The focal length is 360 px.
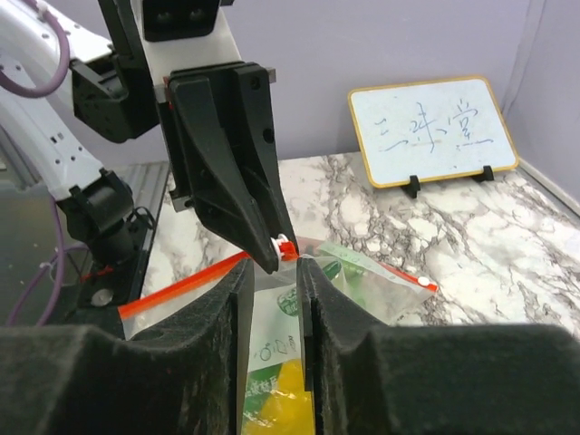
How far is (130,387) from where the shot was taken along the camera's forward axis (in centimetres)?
4.3

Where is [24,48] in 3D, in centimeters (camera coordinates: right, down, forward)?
(-24.6, -15.7, 32.4)

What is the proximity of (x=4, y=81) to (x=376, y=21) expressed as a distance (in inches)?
23.05

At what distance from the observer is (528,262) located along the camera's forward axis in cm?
52.5

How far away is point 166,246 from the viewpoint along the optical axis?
0.59 m

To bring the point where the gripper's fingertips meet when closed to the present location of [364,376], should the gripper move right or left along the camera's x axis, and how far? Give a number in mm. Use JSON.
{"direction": "right", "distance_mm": 16}

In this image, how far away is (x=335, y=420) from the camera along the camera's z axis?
0.215 ft

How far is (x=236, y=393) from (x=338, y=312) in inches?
1.62

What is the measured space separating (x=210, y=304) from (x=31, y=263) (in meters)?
0.63

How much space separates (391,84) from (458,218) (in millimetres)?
313

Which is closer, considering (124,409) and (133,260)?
(124,409)

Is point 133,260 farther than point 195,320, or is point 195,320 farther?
point 133,260

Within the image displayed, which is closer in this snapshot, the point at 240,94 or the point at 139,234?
the point at 240,94

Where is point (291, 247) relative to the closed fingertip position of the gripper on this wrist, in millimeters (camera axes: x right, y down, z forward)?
(7, -1, 62)

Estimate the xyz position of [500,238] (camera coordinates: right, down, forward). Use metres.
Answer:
(0.334, 0.031, 0.566)

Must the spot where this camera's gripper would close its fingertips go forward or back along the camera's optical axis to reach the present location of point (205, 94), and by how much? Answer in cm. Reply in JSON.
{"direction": "forward", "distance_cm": 5.6}

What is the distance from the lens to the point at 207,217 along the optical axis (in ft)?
0.82

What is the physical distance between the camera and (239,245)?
0.23 metres

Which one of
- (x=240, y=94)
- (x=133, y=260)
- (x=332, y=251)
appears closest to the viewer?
(x=240, y=94)

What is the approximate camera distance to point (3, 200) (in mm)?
711

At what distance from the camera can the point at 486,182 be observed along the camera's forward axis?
68.0 centimetres

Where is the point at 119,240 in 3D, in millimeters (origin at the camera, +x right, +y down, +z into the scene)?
(-260, 32, 534)

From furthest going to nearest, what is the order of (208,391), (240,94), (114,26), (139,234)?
(139,234)
(114,26)
(240,94)
(208,391)

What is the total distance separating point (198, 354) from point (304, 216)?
1.881ft

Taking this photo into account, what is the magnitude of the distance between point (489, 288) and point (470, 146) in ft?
1.01

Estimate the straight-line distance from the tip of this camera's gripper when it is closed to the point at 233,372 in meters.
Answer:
0.06

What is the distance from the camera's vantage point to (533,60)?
69.3 centimetres
